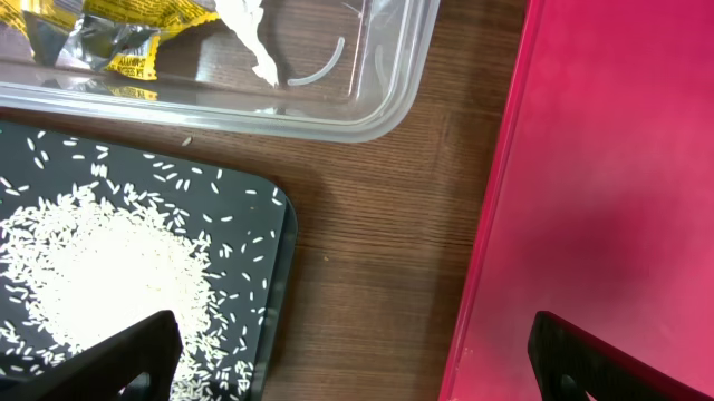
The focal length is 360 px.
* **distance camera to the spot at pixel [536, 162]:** 222 mm
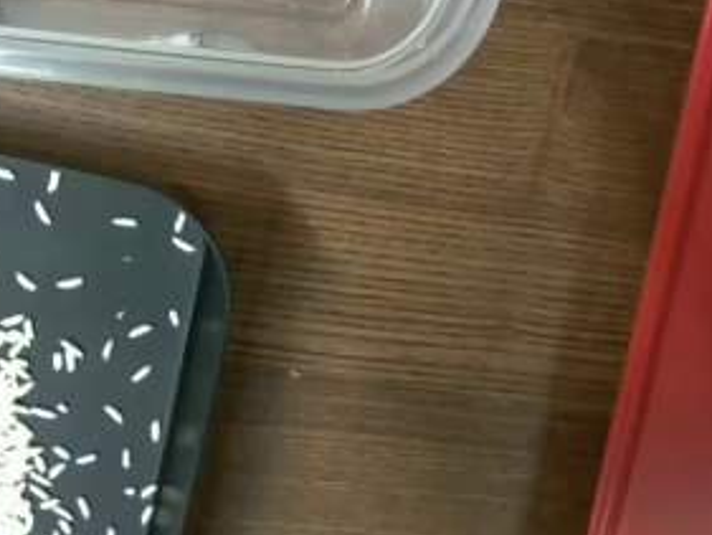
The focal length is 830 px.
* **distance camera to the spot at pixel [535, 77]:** 211 mm
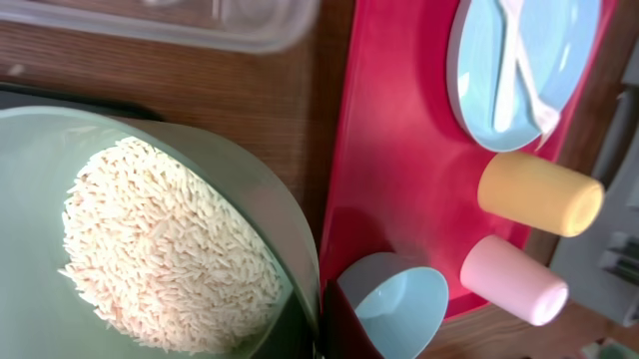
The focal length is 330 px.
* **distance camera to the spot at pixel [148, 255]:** 110 mm
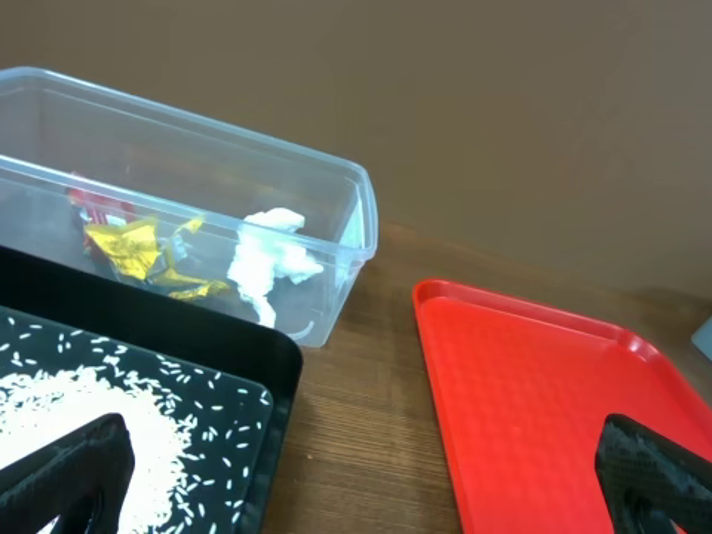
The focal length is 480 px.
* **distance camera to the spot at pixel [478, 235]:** 641 mm
